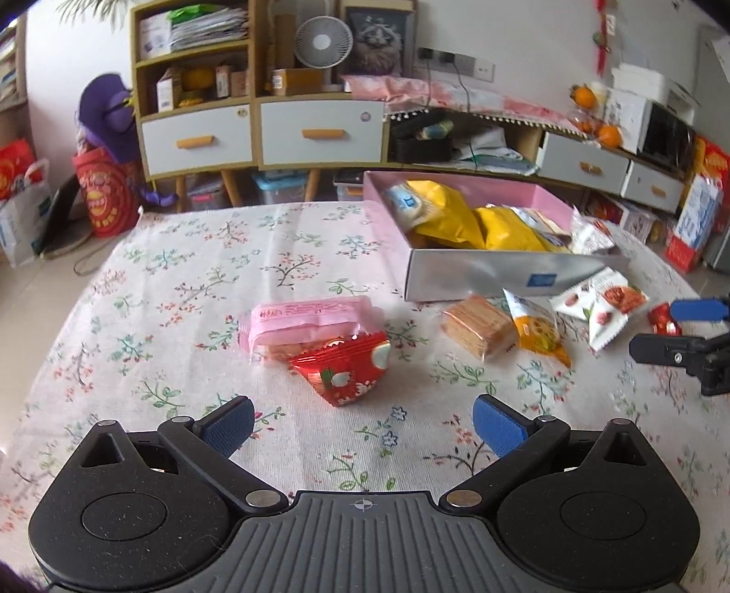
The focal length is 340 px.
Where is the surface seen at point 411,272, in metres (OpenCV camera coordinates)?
(0.034, -0.017, 0.249)

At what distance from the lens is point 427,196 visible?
340 millimetres

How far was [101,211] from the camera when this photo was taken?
0.954 meters

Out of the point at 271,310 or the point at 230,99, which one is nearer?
the point at 271,310

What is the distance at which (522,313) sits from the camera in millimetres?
226

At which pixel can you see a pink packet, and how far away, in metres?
(309,320), 0.208 metres

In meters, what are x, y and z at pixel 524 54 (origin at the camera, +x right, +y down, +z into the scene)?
(0.641, -0.993, 1.021)

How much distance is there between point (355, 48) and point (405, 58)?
18.4 centimetres

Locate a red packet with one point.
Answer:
[346, 371]

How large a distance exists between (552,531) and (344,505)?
1.55 inches

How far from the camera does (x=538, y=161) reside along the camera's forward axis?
3.386ft

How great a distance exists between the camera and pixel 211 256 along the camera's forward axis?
0.317 meters

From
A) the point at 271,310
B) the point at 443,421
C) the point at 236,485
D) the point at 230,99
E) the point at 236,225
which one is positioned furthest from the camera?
the point at 230,99

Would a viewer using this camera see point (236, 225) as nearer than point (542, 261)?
No

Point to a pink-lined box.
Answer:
[516,274]

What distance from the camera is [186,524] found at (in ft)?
0.147

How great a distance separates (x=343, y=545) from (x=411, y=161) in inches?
42.79

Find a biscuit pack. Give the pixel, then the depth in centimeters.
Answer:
[477, 327], 22.2 centimeters

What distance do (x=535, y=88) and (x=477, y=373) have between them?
1436 mm

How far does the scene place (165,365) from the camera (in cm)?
20.6

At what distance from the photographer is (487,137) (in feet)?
3.406
